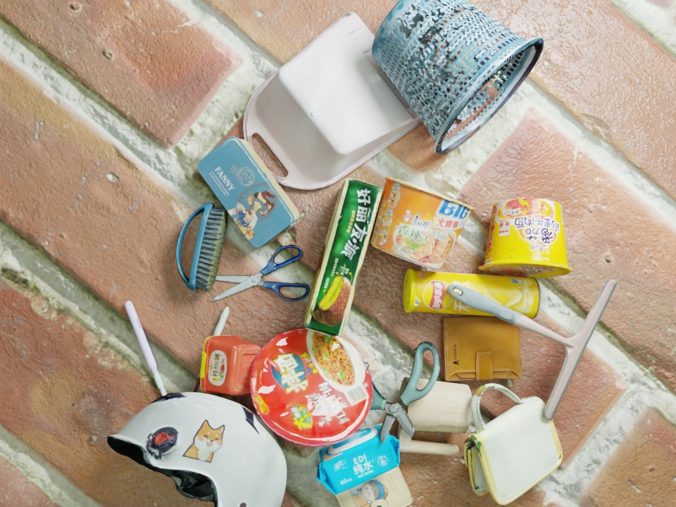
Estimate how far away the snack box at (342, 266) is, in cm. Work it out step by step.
Edge pixels: (363, 182), (321, 332)
Physical span ≈ 24.8 cm
Apparent span = √((363 - 321)² + (332 - 182)²) = 156 px
Focal length ≈ 650 px
Depth = focal length · physical span / apparent span = 650 · 24.8 / 156 = 103.3 cm
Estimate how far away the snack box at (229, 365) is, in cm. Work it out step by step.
Edge pixels: (202, 349), (260, 349)
Physical span ≈ 9.2 cm
Apparent span = 260 - 202 = 58 px
Depth = focal length · physical span / apparent span = 650 · 9.2 / 58 = 103.1 cm
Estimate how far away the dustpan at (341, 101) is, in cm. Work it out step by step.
Edge pixels: (243, 138), (374, 36)
Physical span ≈ 27.8 cm
Apparent span = √((374 - 243)² + (138 - 36)²) = 166 px
Depth = focal length · physical span / apparent span = 650 · 27.8 / 166 = 108.9 cm
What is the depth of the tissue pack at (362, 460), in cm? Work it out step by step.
Edge pixels: (316, 479), (398, 440)
Physical span ≈ 14.5 cm
Apparent span = √((398 - 316)² + (479 - 440)²) = 91 px
Depth = focal length · physical span / apparent span = 650 · 14.5 / 91 = 103.6 cm
